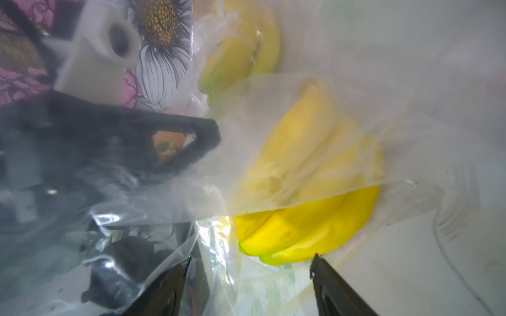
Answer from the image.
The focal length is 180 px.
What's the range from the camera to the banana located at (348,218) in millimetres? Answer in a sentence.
It's about 138 mm away.
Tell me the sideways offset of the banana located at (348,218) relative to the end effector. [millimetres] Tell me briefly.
From here, 78 mm to the right.
